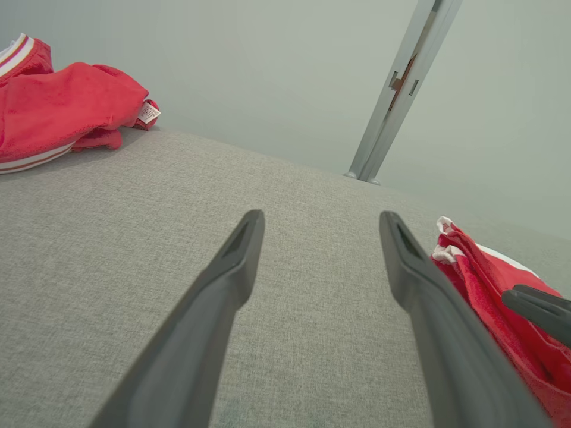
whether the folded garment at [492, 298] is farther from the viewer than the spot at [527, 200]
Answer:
no
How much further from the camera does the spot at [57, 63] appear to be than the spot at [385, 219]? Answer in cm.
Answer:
57.8
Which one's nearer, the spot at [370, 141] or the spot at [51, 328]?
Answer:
spot at [51, 328]
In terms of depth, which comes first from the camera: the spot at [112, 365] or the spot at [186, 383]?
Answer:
spot at [186, 383]
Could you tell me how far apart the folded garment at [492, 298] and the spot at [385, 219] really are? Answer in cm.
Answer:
17.1
